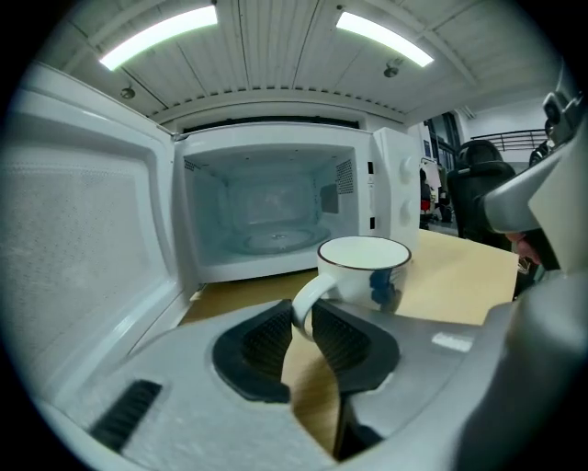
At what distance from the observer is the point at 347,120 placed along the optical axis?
2320 millimetres

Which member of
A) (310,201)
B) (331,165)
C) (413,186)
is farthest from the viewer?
(310,201)

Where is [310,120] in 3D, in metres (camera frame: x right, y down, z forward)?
(0.280, -2.235, 2.263)

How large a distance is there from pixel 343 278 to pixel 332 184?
283mm

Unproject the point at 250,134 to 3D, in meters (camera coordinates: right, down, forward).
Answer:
(-0.068, -0.145, 0.172)

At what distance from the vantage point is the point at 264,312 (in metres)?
0.08

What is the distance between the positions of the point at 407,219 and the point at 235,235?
0.43m

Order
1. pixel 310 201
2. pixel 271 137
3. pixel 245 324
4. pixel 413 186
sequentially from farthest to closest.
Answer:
pixel 310 201 → pixel 413 186 → pixel 271 137 → pixel 245 324

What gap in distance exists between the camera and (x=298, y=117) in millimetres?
2214

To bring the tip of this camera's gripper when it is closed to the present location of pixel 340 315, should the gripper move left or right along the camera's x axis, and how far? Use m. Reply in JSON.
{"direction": "right", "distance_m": 0.018}

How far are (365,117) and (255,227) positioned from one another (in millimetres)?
3250

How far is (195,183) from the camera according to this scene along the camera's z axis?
0.20 meters

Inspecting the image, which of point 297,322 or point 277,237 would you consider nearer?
point 297,322

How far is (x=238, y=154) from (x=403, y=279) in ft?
0.89

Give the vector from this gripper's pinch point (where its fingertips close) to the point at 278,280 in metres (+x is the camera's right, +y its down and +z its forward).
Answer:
(-0.038, 0.025, 0.120)

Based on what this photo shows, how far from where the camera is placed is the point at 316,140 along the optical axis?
194 millimetres

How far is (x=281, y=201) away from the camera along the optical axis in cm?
47.3

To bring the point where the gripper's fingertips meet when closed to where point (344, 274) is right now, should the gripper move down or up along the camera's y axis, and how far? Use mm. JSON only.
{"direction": "up", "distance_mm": 24}

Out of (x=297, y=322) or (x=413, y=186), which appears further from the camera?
(x=413, y=186)

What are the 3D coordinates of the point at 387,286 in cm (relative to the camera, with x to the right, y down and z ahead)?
(6.8, 3.9, 9.0)

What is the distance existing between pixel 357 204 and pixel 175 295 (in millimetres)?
310

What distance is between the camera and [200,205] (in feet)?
0.75

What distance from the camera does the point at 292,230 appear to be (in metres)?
0.41

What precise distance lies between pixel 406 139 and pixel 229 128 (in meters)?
0.31

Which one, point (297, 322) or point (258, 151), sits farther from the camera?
point (258, 151)

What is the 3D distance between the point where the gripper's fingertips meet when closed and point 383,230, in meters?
0.20

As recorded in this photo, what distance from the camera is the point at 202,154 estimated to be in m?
0.17
